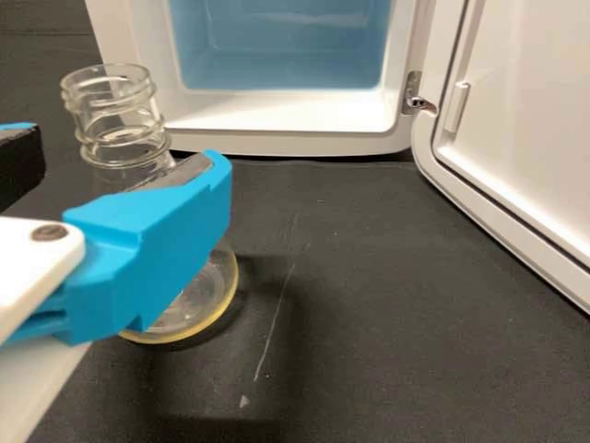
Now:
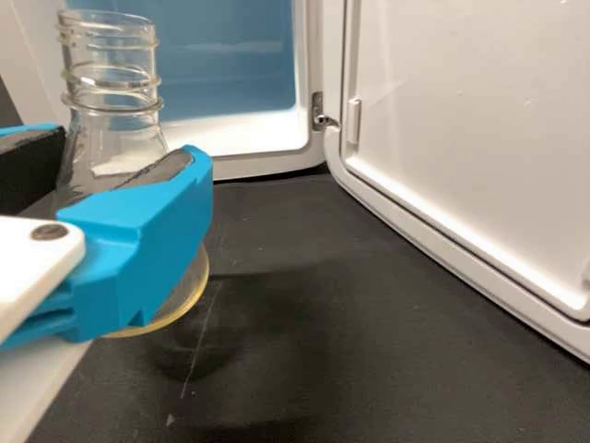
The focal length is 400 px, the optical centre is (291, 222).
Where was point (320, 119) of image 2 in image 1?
[414, 102]
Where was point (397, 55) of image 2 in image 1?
[529, 36]
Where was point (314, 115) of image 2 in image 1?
[407, 97]
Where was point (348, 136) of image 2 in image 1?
[445, 123]
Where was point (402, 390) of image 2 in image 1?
[494, 409]
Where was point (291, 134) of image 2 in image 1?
[374, 115]
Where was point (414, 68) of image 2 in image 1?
[548, 52]
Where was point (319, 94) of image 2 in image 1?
[415, 74]
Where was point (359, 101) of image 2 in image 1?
[467, 85]
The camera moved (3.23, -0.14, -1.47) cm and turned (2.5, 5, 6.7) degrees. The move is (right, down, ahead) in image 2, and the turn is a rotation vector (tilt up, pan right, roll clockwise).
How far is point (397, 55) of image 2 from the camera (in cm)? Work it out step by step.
Match in image 1: (529, 36)
Lens distortion: small
With the camera's turn undone = (529, 36) rotated by (-2.5, -5, -6.7) degrees = (460, 42)
Disparity in x = 460 - 397 = 63 px
Pixels from centre = 460 - 291 = 169 px
Depth = (focal length * move right - pixels from centre * move ahead) / disparity = (400 * 3.23 - 169 * (-1.47)) / 63 = (1292 - (-248.43)) / 63 = 1540.43 / 63 = 24.5 cm
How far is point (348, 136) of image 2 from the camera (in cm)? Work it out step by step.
Match in image 1: (445, 123)
Lens distortion: small
With the camera's turn undone = (445, 123) rotated by (-2.5, -5, -6.7) degrees = (394, 129)
Disparity in x = 394 - 348 = 46 px
Pixels from centre = 394 - 291 = 103 px
Depth = (focal length * move right - pixels from centre * move ahead) / disparity = (400 * 3.23 - 103 * (-1.47)) / 46 = (1292 - (-151.41)) / 46 = 1443.41 / 46 = 31.4 cm
